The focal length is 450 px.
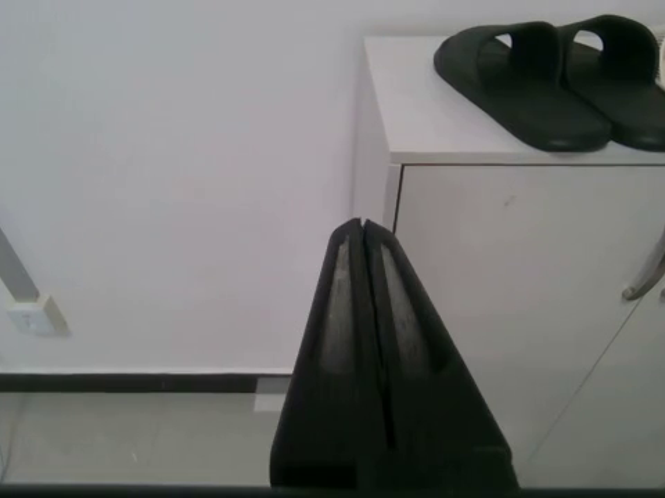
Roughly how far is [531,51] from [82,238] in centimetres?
74.4

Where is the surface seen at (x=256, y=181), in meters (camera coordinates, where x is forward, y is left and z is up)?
(0.723, 0.123, 0.107)

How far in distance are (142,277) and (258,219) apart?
270 mm

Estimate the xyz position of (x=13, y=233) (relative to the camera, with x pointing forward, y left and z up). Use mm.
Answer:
(773, 560, 28)

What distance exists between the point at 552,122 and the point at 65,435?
3.775ft

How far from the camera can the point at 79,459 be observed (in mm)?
978

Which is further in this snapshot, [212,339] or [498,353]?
[212,339]

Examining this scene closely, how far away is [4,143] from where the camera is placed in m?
0.664

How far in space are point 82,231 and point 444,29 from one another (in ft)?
2.172

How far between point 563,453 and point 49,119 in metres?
0.952

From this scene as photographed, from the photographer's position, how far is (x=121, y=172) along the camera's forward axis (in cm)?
70.4

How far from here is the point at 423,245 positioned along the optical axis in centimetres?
40.2

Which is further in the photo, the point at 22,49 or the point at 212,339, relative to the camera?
the point at 212,339

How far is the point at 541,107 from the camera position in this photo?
0.374m

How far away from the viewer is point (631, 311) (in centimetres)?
49.0

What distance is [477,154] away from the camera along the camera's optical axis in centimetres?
34.4

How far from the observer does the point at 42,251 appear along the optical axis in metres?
0.800

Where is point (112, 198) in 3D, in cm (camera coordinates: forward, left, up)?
(73.3, 36.2, 8.3)

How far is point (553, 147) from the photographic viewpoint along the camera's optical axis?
343 mm

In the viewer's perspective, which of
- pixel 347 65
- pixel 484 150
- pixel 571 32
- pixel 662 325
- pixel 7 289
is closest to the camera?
pixel 484 150

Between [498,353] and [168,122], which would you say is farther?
[168,122]

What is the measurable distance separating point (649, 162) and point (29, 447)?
124.0cm

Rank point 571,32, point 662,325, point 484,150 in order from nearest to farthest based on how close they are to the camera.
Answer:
1. point 484,150
2. point 571,32
3. point 662,325
